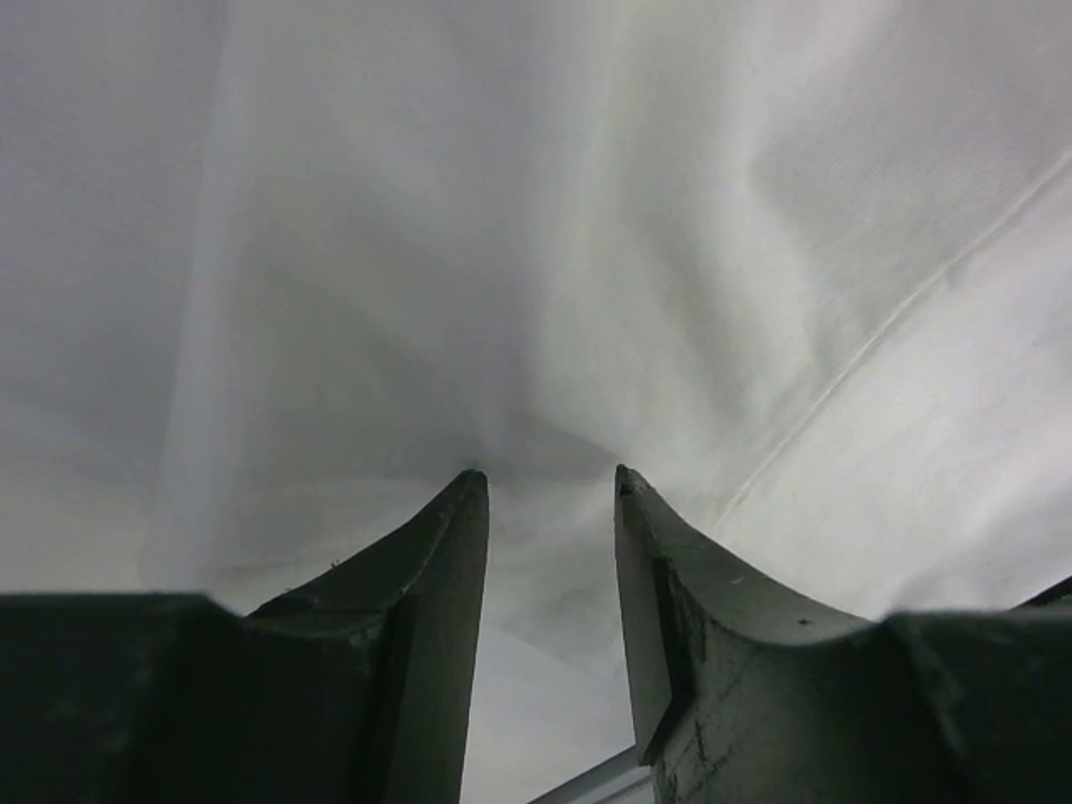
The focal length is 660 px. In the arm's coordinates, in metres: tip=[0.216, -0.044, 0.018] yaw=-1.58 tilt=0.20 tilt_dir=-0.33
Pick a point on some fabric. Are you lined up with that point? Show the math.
Fabric: at (340, 252)
Where the gripper would land: (547, 464)
Offset right in the picture ≈ -0.036 m
Offset up in the picture ≈ 0.058 m
Picture right, in the arm's axes = (cos(yaw), sin(yaw)) = (cos(-1.58), sin(-1.58)) = (-0.009, -1.000)
Picture up, in the arm's axes = (-sin(yaw), cos(yaw)) = (1.000, -0.009)
Move = offset right * picture right + offset up * picture up = -0.036 * (-0.009, -1.000) + 0.058 * (1.000, -0.009) = (0.058, 0.035) m
New position = tip + move = (0.216, -0.044) + (0.058, 0.035) = (0.274, -0.009) m
Length of the move = sqrt(0.058^2 + 0.035^2) = 0.068 m
Lined up (within 0.02 m)? 0.068 >= 0.02, so no
